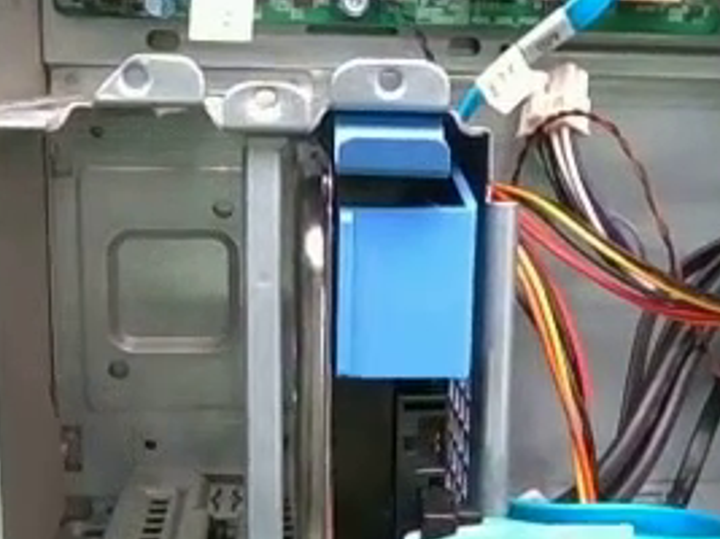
measured depth of the disk at (x=405, y=305)	16.3 cm
measured depth of the surface at (x=532, y=9)	29.3 cm
measured depth of the surface at (x=117, y=233)	31.3 cm
